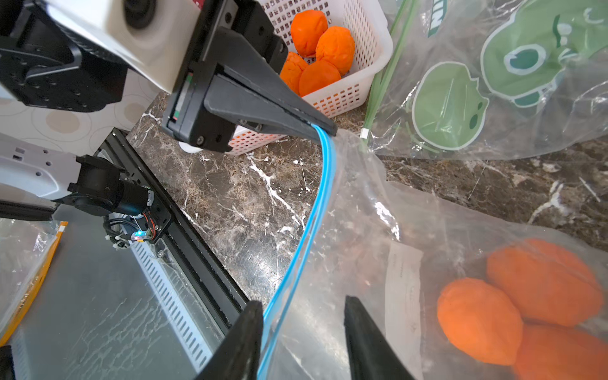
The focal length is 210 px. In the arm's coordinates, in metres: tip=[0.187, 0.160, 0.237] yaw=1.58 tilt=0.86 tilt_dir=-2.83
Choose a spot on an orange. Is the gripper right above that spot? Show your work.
Orange: pixel (478, 314)
Where the gripper would land: (357, 284)
Offset right in the picture ~ 0.119 m
Offset up in the picture ~ -0.020 m
Picture right, in the arm's axes = (cos(yaw), sin(yaw)) = (cos(1.58), sin(1.58)) = (-0.009, 1.000)
Picture up, in the arm's axes = (-sin(yaw), cos(yaw)) = (-1.000, -0.009)
Move = offset right * picture right + offset up * picture up = 0.119 * (-0.009, 1.000) + (-0.020) * (-1.000, -0.009) = (0.019, 0.119) m
New position = tip + move = (0.187, 0.160) + (0.019, 0.119) = (0.206, 0.279) m
Length of the move = sqrt(0.019**2 + 0.119**2) = 0.121 m
Lined up (within 0.02 m)? 0.121 >= 0.02, so no
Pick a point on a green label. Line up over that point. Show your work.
Green label: pixel (450, 106)
Where the gripper would land: (357, 284)
Offset right in the picture ~ 0.141 m
Offset up in the picture ~ 0.209 m
Picture right, in the arm's axes = (cos(yaw), sin(yaw)) = (cos(1.58), sin(1.58)) = (-0.009, 1.000)
Picture up, in the arm's axes = (-sin(yaw), cos(yaw)) = (-1.000, -0.009)
Move = offset right * picture right + offset up * picture up = 0.141 * (-0.009, 1.000) + 0.209 * (-1.000, -0.009) = (-0.210, 0.139) m
New position = tip + move = (0.187, 0.160) + (-0.210, 0.139) = (-0.023, 0.299) m
Length of the move = sqrt((-0.210)**2 + 0.139**2) = 0.252 m
Lined up to begin with (within 0.02 m)? 0.252 >= 0.02, so no
